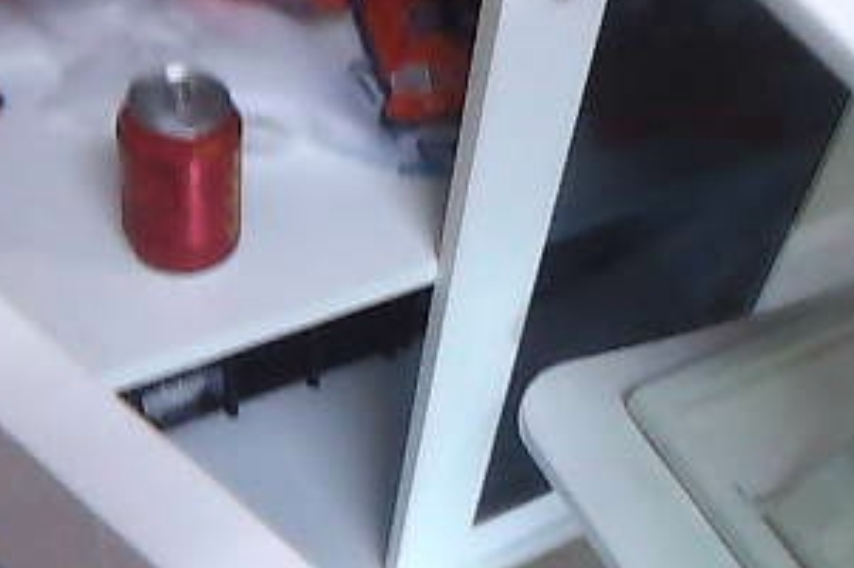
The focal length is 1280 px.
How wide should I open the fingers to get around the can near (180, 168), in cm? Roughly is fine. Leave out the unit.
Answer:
6
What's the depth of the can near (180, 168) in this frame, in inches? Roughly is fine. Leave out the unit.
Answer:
27
